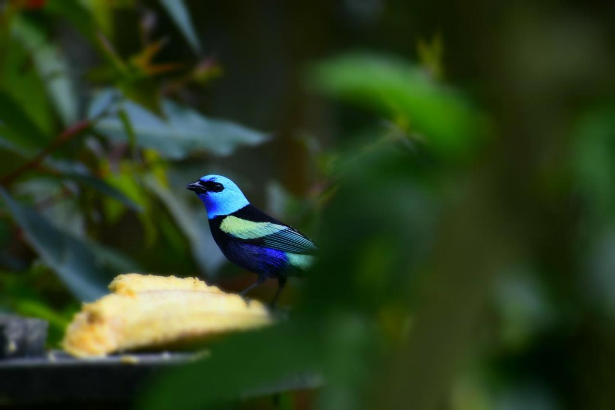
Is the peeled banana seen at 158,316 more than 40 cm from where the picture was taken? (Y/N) Y
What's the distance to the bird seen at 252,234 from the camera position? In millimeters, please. Somewhere near 924 mm.
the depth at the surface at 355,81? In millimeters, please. Somewhere near 620 mm.
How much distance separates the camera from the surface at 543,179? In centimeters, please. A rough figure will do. It's about 58 cm away.
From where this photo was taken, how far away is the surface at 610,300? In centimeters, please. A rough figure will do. Estimated at 57 cm.
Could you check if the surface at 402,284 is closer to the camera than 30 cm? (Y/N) N
